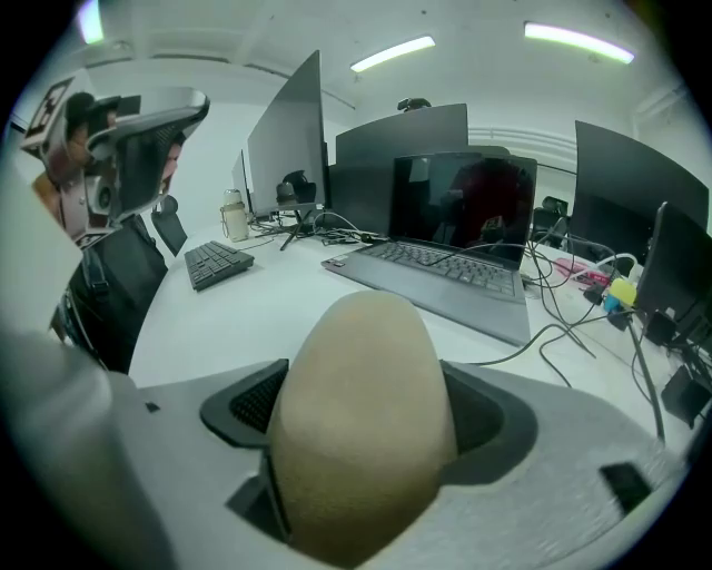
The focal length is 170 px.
**The laptop at (451, 262) is how far from the camera? (Unit: inches)**
roughly 11.5 inches

**From where this photo was taken, how far away is point (229, 243)? (Unit: inches)**
roughly 22.4 inches

**Determine the distance from the laptop at (451, 262) to point (381, 179). (Unit: inches)**
roughly 12.3 inches

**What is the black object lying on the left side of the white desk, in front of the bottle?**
A computer keyboard.

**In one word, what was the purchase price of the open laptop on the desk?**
Unknown

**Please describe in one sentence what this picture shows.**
The picture shows a wide-angle view of a white desk with computer equipment, monitors and tangled cables, with part of a gripper in the foreground.

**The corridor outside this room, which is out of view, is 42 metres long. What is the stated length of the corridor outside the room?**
42 metres.

